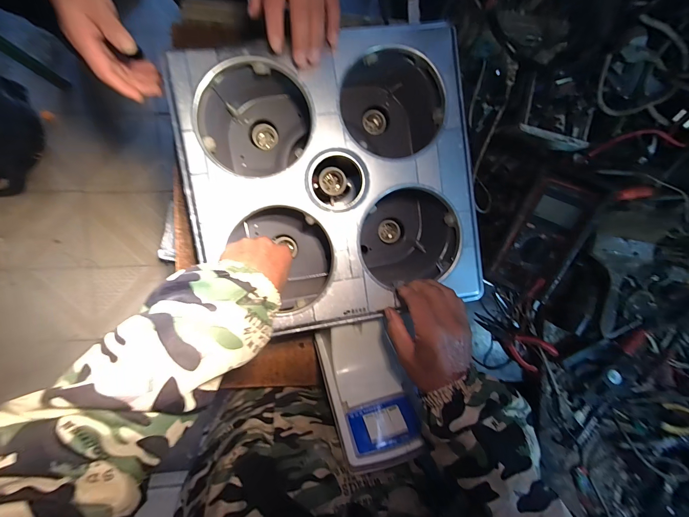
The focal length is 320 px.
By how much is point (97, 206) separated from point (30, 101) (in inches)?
15.66

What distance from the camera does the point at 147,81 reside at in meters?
0.417

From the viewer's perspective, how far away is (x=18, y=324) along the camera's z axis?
4.048ft

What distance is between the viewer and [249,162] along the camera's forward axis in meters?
0.464

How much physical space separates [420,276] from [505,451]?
9.18 inches

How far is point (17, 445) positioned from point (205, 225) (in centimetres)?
24.7

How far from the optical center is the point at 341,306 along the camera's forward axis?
410 millimetres

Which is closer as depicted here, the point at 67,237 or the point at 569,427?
the point at 569,427

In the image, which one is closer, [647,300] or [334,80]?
[334,80]

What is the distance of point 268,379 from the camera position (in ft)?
1.844

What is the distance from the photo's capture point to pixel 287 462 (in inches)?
15.67

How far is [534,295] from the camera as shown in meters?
0.525

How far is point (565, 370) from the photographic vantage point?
60.0cm

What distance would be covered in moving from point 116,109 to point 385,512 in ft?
4.957

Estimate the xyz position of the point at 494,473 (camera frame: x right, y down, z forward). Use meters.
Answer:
(0.148, 0.213, 0.313)

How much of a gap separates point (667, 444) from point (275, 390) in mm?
766

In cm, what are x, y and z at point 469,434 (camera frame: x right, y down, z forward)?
(12.8, 18.1, 32.5)

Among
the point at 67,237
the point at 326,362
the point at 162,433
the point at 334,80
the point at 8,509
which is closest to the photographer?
the point at 8,509

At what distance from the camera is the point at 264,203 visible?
0.389 meters

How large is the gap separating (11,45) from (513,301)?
161.5 centimetres

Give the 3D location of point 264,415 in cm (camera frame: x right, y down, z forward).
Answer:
(-12.0, 23.6, 47.6)

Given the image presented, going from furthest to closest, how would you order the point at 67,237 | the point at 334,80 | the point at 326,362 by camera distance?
the point at 67,237, the point at 326,362, the point at 334,80

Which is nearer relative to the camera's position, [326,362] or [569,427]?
[326,362]
